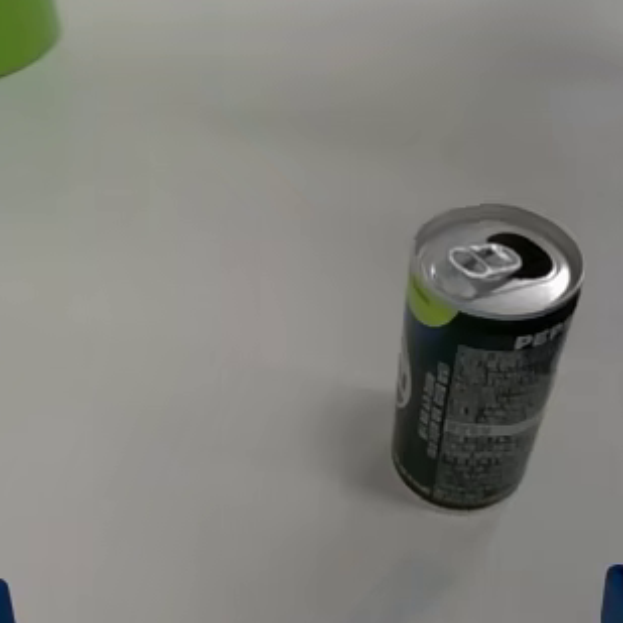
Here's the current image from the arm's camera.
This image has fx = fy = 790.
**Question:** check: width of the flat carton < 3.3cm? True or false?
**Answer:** I can't tell, because I don't see any flat carton.

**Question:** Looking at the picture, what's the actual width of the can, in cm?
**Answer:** Around 5cm.

